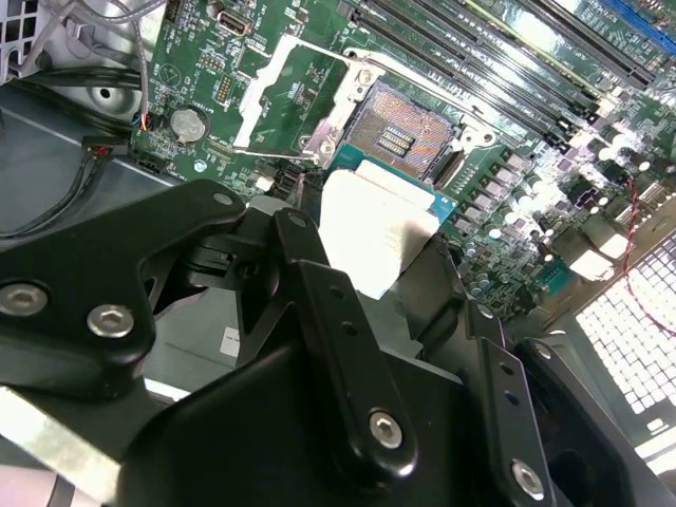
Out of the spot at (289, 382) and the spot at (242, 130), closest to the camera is the spot at (289, 382).
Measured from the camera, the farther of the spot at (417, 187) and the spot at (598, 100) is the spot at (598, 100).
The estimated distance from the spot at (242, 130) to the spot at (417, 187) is 10.0 centimetres.
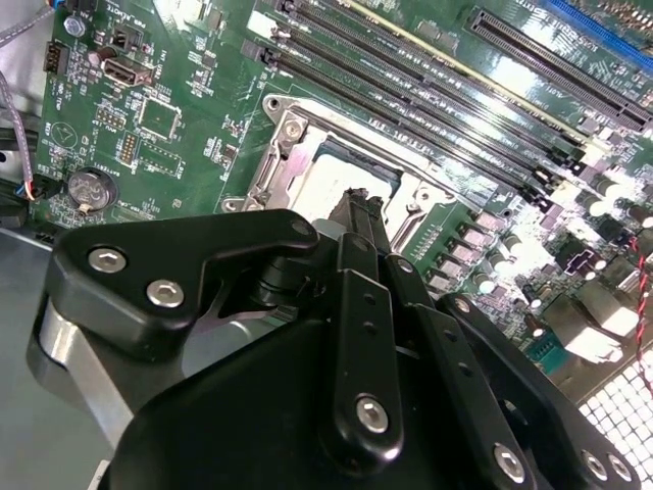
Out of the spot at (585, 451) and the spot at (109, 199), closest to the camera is the spot at (585, 451).
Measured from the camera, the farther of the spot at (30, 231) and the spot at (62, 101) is the spot at (30, 231).
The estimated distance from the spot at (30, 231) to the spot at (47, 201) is 2.0 centimetres.
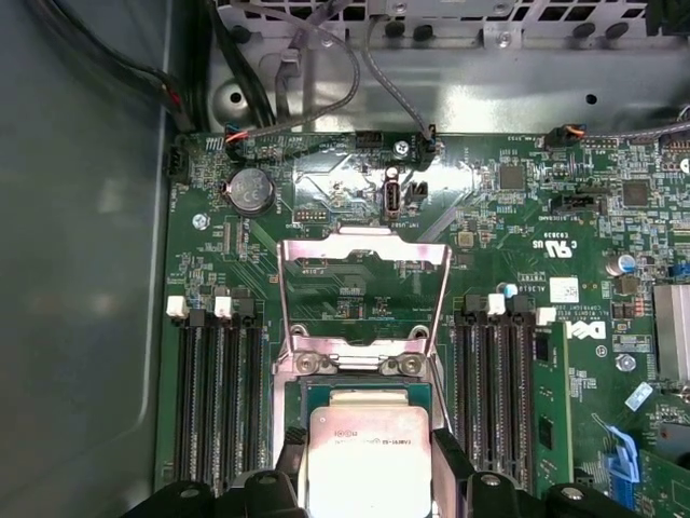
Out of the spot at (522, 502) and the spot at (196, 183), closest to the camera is the spot at (522, 502).
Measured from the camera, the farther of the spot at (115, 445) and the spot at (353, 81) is the spot at (353, 81).
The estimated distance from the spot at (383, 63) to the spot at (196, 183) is 11.5 centimetres.
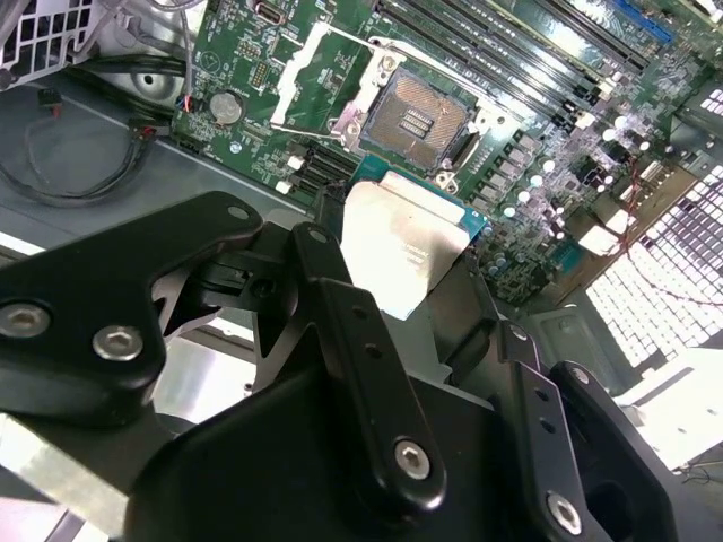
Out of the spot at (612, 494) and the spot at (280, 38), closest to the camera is the spot at (612, 494).
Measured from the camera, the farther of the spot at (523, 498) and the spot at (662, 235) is the spot at (662, 235).
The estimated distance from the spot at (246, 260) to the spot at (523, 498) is 7.3 centimetres.
